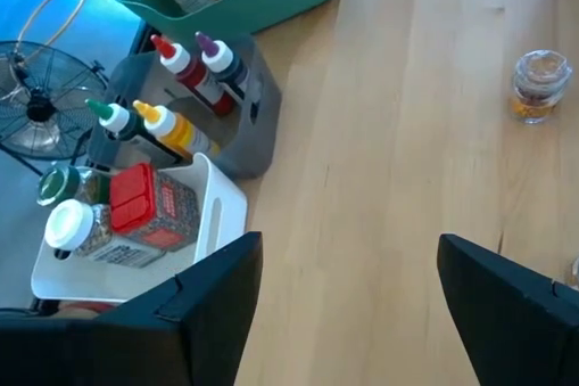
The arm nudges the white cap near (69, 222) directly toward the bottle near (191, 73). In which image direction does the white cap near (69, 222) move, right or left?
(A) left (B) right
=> (B) right
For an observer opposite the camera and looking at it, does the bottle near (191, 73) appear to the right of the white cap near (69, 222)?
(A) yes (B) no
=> (B) no
